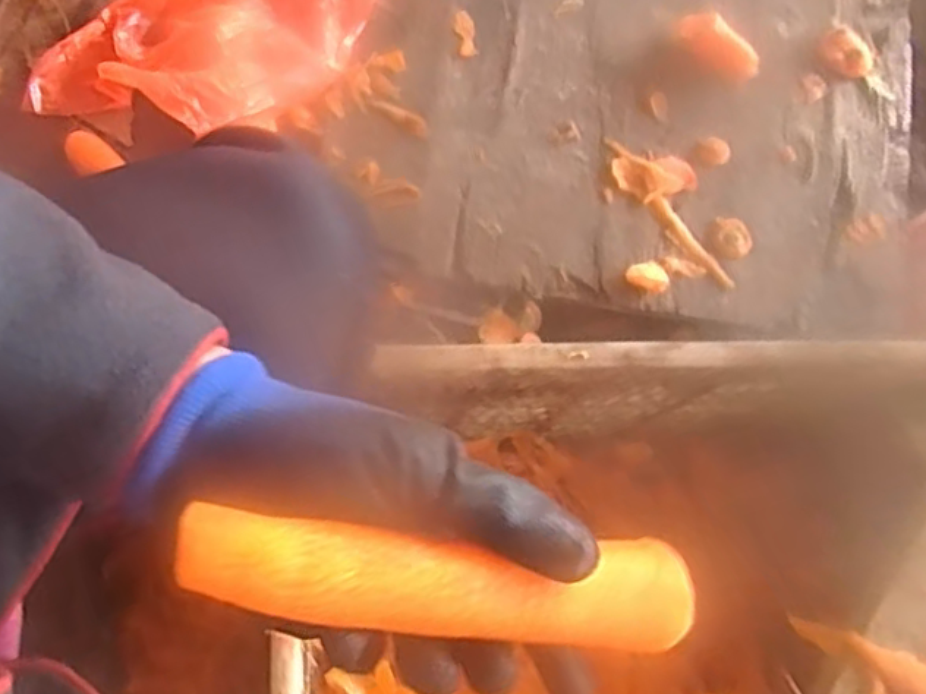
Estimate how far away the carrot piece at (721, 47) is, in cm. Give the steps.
Edge pixels: (683, 16), (750, 80)
Real span: about 6.2 cm
Apparent span = sqrt((750 - 683)^2 + (80 - 16)^2) = 93 px
Focal length: about 820 px
Distance = focal length * real span / apparent span = 820 * 6.2 / 93 = 54.7 cm
